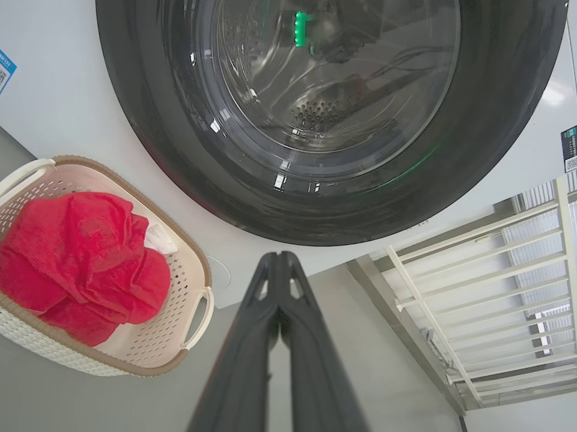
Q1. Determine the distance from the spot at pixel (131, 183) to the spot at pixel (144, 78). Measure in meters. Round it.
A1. Around 0.19 meters

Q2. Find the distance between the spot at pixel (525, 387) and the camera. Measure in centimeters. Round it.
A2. Around 227 centimeters

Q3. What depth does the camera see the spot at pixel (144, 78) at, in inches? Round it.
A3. Around 13 inches

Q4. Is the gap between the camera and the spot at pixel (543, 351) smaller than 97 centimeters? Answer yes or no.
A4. No

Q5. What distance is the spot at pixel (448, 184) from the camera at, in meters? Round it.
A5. Around 0.37 meters

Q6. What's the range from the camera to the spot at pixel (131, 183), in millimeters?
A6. Around 467 millimeters

